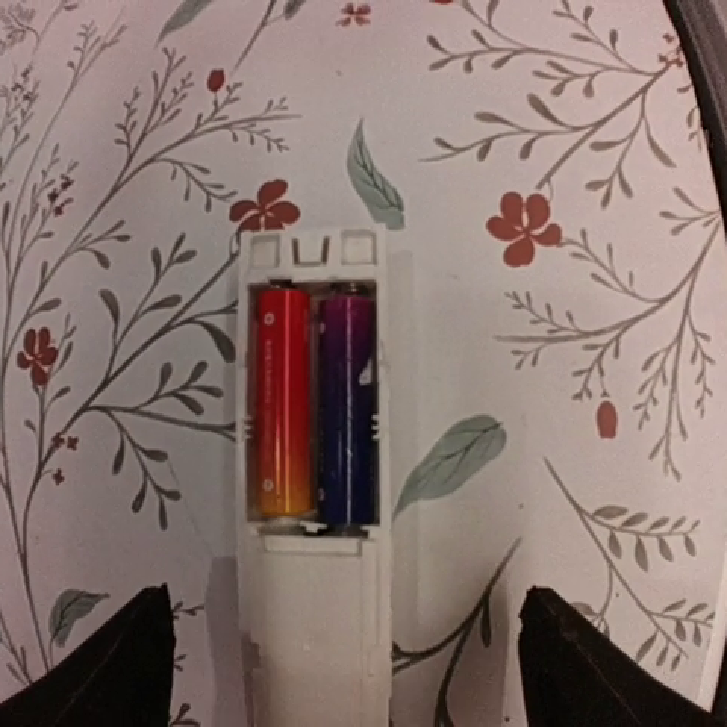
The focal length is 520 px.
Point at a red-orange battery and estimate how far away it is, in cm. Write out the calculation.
Location: (282, 402)
Opposite edges: (281, 288), (284, 517)
Apparent size = sqrt((284 - 281)^2 + (517 - 288)^2) = 229 px
Physical size ≈ 4.3 cm
Distance = focal length * physical size / apparent size = 520 * 4.3 / 229 = 9.8 cm
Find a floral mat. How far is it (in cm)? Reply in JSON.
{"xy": [592, 349], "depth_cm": 11.0}
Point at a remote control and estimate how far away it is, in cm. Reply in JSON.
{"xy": [317, 621], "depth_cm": 8.6}
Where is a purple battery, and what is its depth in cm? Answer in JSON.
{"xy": [347, 406], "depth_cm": 9.3}
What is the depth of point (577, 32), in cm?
12.1
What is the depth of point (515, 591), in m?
0.105
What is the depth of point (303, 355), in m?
0.096
